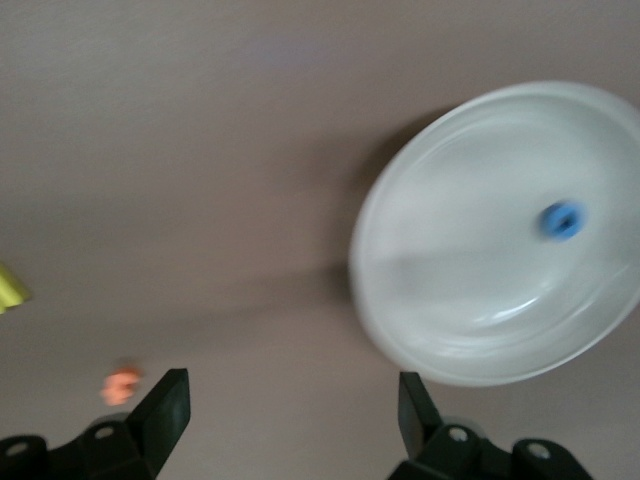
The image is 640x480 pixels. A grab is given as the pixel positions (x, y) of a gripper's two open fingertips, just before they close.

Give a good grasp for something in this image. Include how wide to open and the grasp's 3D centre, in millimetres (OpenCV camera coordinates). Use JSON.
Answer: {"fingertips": [[97, 375], [148, 390]], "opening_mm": 38, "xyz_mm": [-150, 106, 289]}

